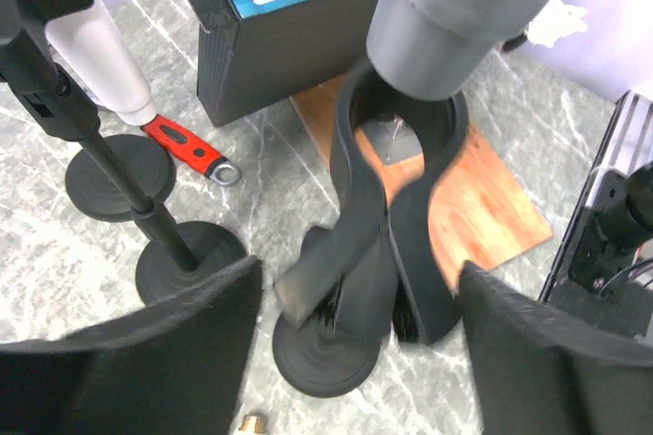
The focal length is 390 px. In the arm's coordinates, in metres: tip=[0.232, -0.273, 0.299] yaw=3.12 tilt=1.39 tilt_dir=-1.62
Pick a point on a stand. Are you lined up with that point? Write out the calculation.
Stand: pixel (173, 266)
Where the gripper would land, going straight down: (327, 368)
Gap right in the image ≈ -0.163 m
Gap up in the image ≈ 0.091 m
Image right, in the arm's axes = (cos(yaw), sin(yaw)) = (cos(3.12), sin(3.12)) = (-1.000, 0.022)
Image up, in the arm's axes = (-sin(yaw), cos(yaw)) = (-0.022, -1.000)
Move = gap right × image right + gap up × image up = -0.163 × (-1.000, 0.022) + 0.091 × (-0.022, -1.000) = (0.161, -0.095) m
Target = tip + move = (0.232, -0.273) + (0.161, -0.095) = (0.393, -0.368) m
Length of the move = √(0.161² + (-0.095)²) = 0.187 m
Lined up (within 0.02 m)? 0.187 ≥ 0.02, so no
